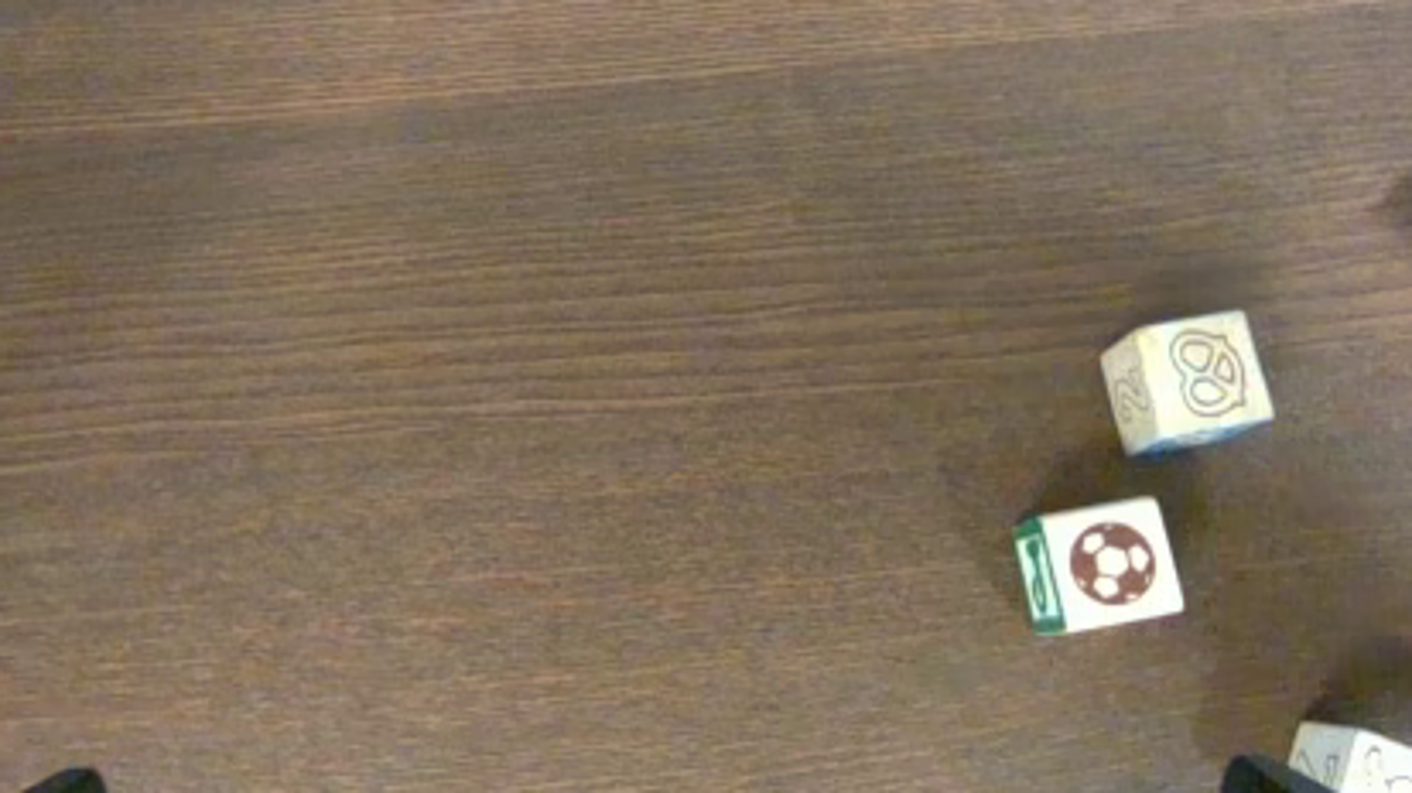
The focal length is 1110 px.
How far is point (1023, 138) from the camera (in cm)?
33.8
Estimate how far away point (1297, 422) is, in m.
0.32
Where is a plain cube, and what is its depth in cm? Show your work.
Location: (1184, 367)
Edge pixels: (1171, 323), (1201, 443)
Apparent size = sqrt((1201 - 1171)^2 + (443 - 323)^2) = 124 px
Physical size ≈ 3.2 cm
Depth = focal length * physical size / apparent size = 1110 * 3.2 / 124 = 28.6 cm
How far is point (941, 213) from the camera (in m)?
0.33
